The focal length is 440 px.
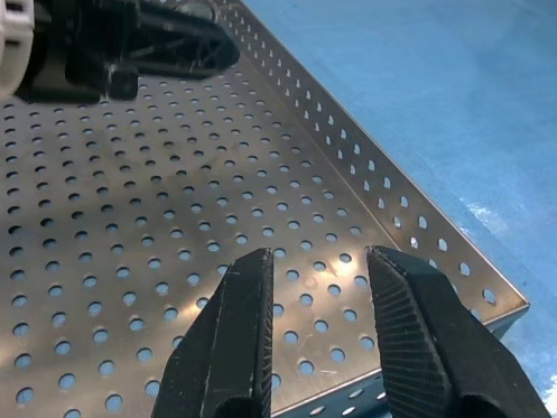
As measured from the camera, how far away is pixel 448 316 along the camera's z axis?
0.234ft

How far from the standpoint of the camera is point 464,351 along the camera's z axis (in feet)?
0.215

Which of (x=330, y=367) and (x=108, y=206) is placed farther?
(x=108, y=206)

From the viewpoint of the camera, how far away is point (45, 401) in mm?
171

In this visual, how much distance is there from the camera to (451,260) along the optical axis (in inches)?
8.39

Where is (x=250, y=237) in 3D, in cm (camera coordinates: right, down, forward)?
(-1.5, 1.5, 24.0)

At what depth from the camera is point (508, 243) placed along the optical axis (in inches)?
10.58

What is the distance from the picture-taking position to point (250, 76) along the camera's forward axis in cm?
35.8

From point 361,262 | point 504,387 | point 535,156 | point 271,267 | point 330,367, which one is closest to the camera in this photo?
point 504,387

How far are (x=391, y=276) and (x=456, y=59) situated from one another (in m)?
0.434

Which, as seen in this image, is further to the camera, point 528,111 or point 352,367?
point 528,111

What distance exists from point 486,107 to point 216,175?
0.257 metres

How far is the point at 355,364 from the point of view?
0.192 metres

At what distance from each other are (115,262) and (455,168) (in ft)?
0.781

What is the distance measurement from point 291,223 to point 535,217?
0.531ft

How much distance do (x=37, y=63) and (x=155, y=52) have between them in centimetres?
4.2

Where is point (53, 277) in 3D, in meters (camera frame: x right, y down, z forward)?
(-0.109, 0.033, 0.209)

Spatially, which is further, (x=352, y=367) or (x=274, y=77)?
(x=274, y=77)

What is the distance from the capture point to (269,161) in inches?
11.18

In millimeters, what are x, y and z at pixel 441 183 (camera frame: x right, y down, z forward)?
(112, -18, 306)

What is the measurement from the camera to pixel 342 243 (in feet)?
0.803

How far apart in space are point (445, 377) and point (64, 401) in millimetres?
163

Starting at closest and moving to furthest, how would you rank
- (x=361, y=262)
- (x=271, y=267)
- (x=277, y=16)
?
(x=271, y=267) < (x=361, y=262) < (x=277, y=16)
